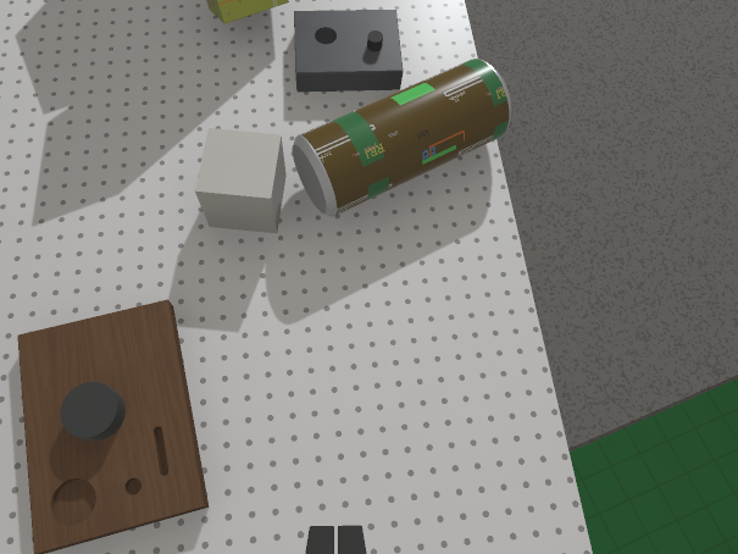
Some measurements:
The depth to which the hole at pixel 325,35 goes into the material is 0.9 centimetres.
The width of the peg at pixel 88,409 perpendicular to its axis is 2.9 centimetres.
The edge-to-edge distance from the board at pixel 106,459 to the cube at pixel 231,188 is 5.7 centimetres.
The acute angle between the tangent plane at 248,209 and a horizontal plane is 90°.
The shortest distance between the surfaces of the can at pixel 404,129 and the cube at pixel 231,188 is 0.6 centimetres.
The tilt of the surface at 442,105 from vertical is 76°.
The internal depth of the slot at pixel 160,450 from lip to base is 0.7 centimetres.
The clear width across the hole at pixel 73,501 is 2.3 centimetres.
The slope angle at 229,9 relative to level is 61°.
